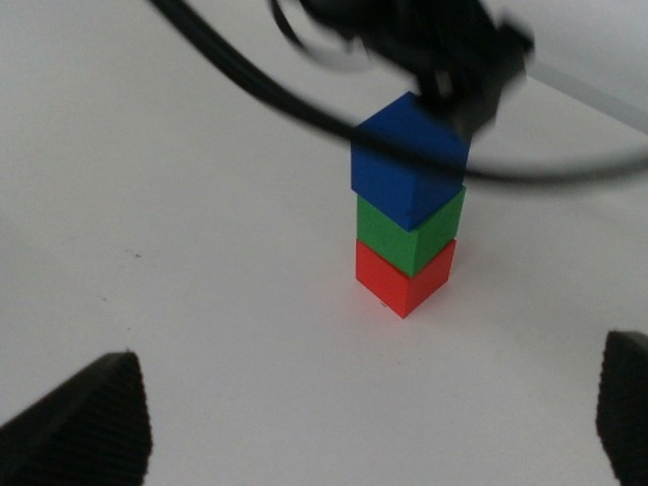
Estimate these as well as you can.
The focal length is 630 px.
The camera depth at the green cube at pixel 408,247 is 39 cm.
Measured along the approach axis, the fingertips are short of the blue cube at pixel 404,190 by 24 cm.
From the hand's current position, the green cube at pixel 408,247 is to the right.
